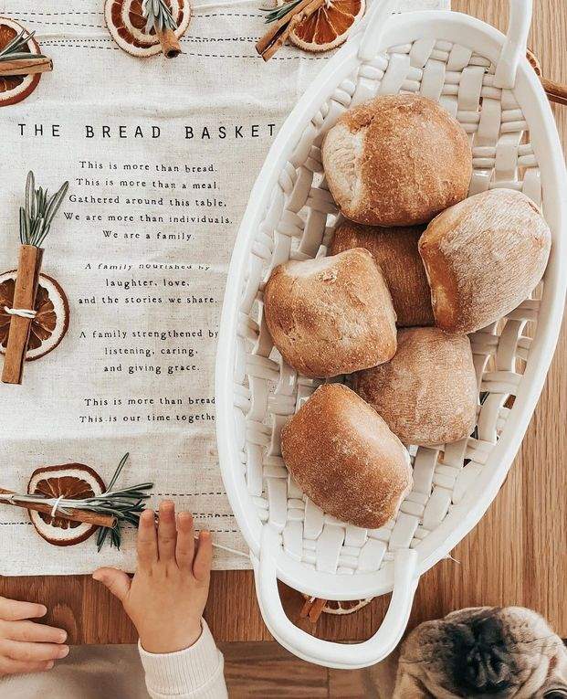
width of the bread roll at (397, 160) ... 95 millimetres
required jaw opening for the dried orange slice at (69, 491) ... 64 millimetres
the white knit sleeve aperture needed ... 63 millimetres
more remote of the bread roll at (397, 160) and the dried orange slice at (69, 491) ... The dried orange slice
